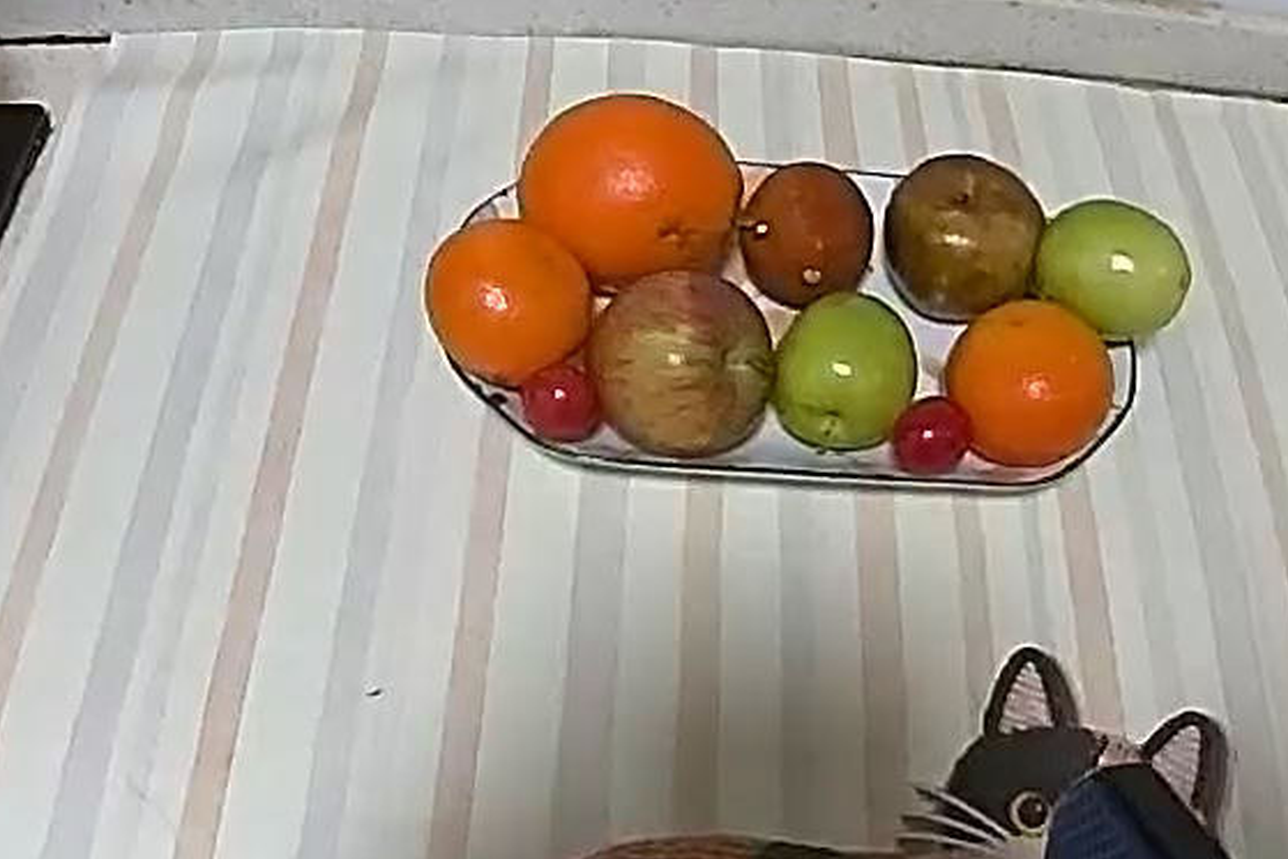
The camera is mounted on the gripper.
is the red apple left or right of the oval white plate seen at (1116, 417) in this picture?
left
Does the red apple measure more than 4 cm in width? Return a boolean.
true
